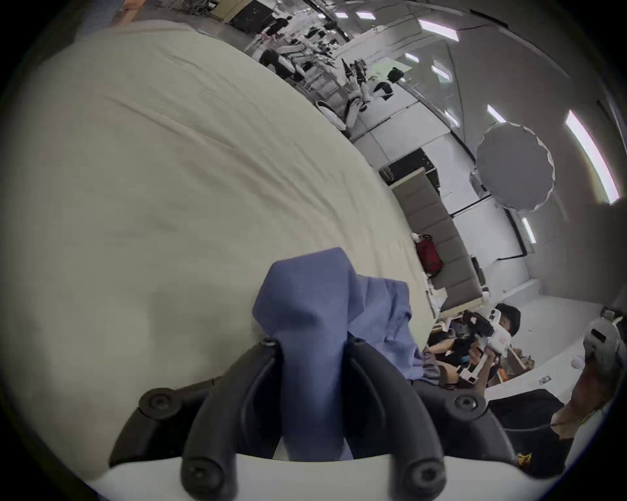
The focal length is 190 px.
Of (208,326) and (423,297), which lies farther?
(423,297)

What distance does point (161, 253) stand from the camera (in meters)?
0.099

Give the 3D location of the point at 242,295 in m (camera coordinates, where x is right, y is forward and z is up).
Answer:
(-0.056, 0.137, -0.035)

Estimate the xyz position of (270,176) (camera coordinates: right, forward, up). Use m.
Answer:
(-0.057, 0.228, 0.098)

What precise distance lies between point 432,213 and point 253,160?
146.2cm

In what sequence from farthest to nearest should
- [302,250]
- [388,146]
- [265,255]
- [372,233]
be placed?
[388,146] → [372,233] → [302,250] → [265,255]

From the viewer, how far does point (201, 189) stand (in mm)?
143

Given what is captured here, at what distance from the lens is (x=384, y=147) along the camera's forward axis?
277.1 cm

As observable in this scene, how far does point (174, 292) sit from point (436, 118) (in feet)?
12.270

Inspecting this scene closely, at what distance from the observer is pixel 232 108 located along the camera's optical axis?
0.226m

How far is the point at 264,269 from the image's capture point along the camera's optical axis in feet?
0.540

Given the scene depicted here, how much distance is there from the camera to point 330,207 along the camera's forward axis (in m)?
0.329

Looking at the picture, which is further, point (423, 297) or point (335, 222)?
point (423, 297)

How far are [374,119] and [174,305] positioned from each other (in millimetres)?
4103

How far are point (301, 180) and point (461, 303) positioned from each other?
136.3 cm

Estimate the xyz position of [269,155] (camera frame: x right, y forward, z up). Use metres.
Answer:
(-0.066, 0.249, 0.144)

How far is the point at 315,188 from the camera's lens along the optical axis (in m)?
0.317

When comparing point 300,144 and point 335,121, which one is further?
point 335,121

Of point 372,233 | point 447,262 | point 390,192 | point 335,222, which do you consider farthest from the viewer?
point 390,192

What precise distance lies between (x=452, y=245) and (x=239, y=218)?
1446mm

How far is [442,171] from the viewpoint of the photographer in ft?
18.254

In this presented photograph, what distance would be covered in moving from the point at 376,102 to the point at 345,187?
406.5 cm

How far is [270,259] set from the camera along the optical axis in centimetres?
17.4
